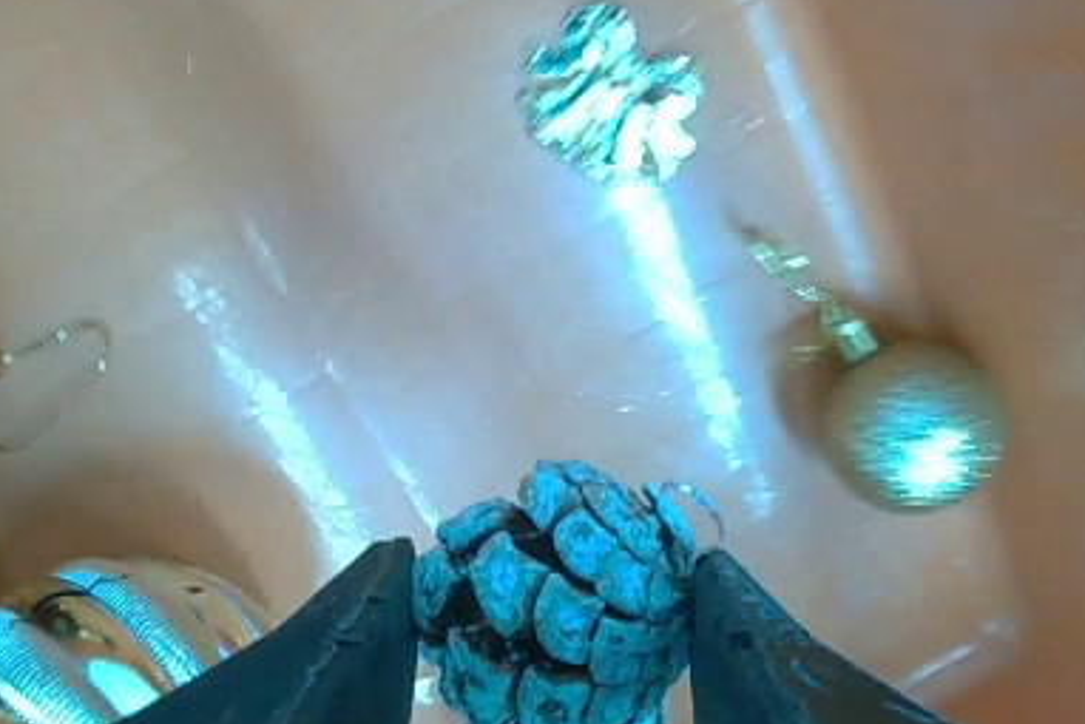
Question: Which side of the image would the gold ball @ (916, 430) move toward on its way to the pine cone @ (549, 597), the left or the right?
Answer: Left.

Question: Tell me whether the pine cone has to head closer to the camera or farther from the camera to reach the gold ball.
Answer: Farther.

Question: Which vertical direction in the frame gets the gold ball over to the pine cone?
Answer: Down.

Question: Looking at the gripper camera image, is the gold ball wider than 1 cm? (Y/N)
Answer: Y.

